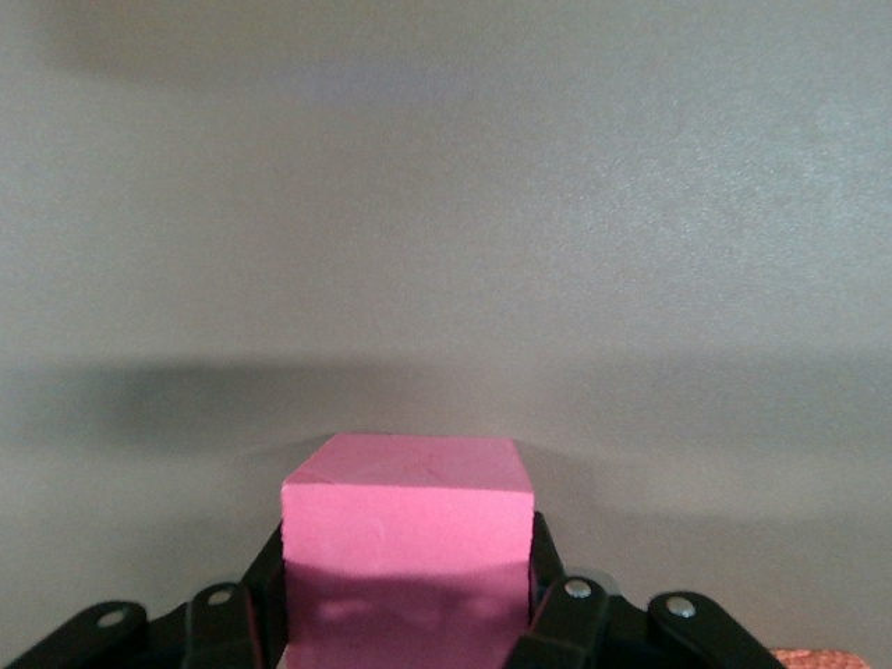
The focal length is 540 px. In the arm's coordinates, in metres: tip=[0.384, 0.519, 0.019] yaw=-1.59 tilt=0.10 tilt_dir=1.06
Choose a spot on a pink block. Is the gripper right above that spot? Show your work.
Pink block: pixel (407, 530)
Where the gripper would land: (413, 533)
Offset right in the image ≈ 0.005 m
Offset up in the image ≈ 0.017 m
Image right, in the arm's axes = (cos(yaw), sin(yaw)) = (cos(-1.59), sin(-1.59)) = (-0.019, -1.000)
Image up, in the arm's axes = (-sin(yaw), cos(yaw)) = (1.000, -0.019)
Move = offset right × image right + offset up × image up = 0.005 × (-0.019, -1.000) + 0.017 × (1.000, -0.019) = (0.017, -0.005) m
Goal = tip + move = (0.384, 0.519) + (0.017, -0.005) = (0.401, 0.514) m
Length of the move = √(0.017² + (-0.005)²) = 0.018 m
Lined up (within 0.02 m)? 0.018 < 0.02, so yes
